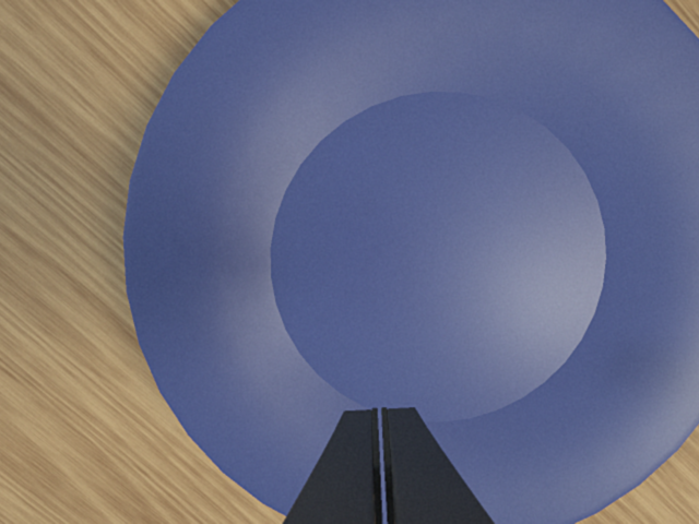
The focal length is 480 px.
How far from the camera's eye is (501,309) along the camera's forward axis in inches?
7.06

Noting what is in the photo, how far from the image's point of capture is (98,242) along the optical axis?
188 millimetres

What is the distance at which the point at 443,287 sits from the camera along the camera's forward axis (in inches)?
7.05

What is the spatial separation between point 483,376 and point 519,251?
5.1cm

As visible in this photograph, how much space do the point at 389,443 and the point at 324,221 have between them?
99 mm

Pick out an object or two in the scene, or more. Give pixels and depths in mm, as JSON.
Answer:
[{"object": "plate", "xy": [447, 240], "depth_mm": 176}]

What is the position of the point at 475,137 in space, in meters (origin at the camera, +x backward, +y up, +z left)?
(-0.169, 0.045, -0.046)

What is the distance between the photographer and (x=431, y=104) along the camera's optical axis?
0.551 ft

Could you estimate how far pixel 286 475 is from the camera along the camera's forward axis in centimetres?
18.3

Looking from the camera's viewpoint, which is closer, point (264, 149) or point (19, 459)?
point (264, 149)

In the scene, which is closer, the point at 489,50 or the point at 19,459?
the point at 489,50

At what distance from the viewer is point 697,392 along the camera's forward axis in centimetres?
16.6

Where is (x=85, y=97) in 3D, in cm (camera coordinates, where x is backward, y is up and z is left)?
(-17.9, 6.0, 9.6)

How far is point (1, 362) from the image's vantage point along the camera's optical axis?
19.9 cm

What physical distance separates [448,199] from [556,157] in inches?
1.64

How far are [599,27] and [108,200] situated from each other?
0.183m

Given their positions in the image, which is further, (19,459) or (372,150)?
(19,459)

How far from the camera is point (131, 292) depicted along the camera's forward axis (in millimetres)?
170
